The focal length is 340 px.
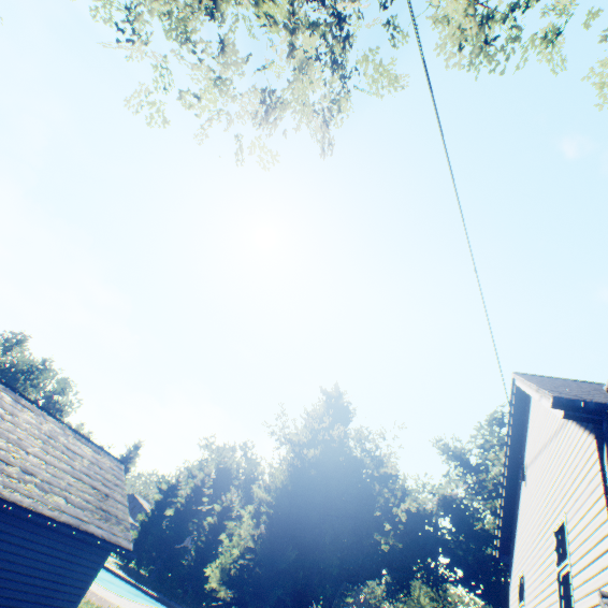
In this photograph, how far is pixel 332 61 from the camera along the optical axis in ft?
39.1

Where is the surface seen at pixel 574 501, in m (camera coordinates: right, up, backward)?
(4.69, -3.43, -5.70)

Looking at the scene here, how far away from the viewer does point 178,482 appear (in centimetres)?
4969

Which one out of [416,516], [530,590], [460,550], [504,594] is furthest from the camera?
[416,516]

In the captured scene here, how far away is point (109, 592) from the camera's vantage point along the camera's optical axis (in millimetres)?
24210

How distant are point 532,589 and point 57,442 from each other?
46.4 ft

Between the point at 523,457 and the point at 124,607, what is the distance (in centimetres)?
2656

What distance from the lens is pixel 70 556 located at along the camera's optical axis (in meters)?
9.87

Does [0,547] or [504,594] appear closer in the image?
[0,547]

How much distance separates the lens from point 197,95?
10.4 metres

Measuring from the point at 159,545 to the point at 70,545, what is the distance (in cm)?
4298

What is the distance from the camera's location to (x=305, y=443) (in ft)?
119

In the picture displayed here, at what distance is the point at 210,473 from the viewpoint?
49405mm

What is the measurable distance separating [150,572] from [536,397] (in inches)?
2033

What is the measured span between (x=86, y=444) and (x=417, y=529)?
50.3m

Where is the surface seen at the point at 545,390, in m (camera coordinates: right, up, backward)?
(4.62, -1.67, -6.39)

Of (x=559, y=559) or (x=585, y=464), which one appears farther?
(x=559, y=559)

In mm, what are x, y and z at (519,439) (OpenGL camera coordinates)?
(7446, -4713, -11486)

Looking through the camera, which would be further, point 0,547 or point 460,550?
point 460,550

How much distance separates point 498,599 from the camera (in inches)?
1428

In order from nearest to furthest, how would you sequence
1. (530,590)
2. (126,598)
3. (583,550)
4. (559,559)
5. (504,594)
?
(583,550)
(559,559)
(530,590)
(126,598)
(504,594)

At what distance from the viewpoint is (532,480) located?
9.23m

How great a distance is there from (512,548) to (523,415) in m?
4.61
